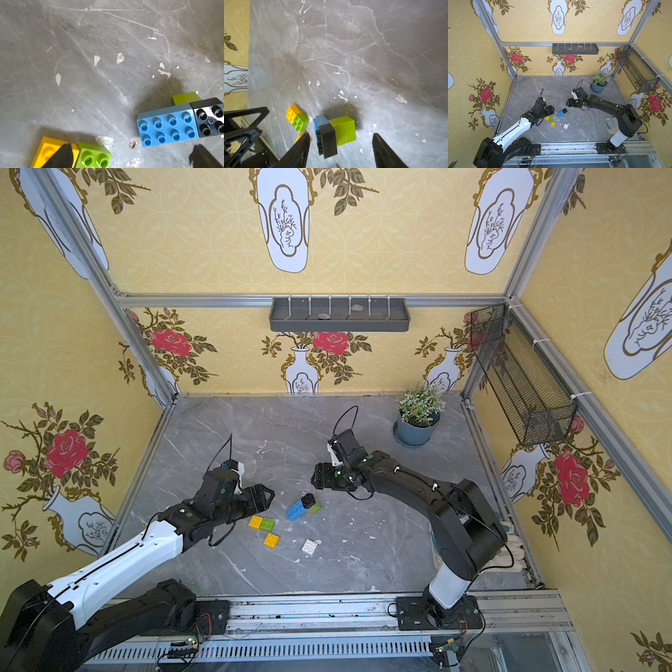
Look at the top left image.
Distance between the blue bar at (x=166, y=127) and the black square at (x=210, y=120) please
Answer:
1.9 inches
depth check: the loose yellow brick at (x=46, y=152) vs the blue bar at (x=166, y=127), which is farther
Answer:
the blue bar
